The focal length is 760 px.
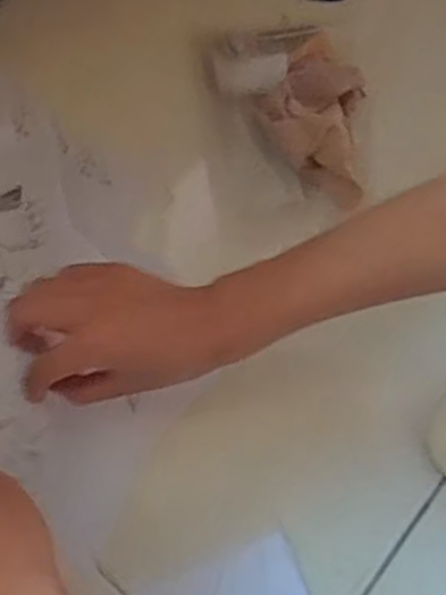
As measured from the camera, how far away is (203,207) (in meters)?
0.600

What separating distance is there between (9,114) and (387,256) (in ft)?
1.179

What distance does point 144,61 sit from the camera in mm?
642

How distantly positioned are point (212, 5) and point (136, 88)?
0.486 ft

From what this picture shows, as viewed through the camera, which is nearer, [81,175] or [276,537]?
[276,537]

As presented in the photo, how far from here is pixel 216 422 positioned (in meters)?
0.570

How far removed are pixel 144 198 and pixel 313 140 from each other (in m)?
0.141

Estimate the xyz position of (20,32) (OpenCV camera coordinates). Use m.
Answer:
(-0.178, -0.234, 0.642)

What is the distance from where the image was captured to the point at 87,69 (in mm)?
646

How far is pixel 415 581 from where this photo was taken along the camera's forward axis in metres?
0.535

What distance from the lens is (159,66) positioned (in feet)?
2.096

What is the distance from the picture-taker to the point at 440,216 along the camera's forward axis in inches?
14.90

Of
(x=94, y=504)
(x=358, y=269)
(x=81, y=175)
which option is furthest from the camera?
(x=81, y=175)

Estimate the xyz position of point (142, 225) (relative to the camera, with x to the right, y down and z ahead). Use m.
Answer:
(-0.064, -0.057, 0.596)

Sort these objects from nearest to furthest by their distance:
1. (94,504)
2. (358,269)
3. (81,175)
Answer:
(358,269) < (94,504) < (81,175)

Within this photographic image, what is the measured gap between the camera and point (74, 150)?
60.6cm

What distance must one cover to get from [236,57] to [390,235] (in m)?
0.309

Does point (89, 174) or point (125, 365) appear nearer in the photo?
point (125, 365)

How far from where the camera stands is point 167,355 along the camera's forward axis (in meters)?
0.443

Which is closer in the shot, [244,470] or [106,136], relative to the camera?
[244,470]

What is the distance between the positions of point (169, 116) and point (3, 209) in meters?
0.158

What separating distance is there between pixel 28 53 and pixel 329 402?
38.7 cm

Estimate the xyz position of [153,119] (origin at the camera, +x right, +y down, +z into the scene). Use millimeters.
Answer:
(-58, -149, 620)
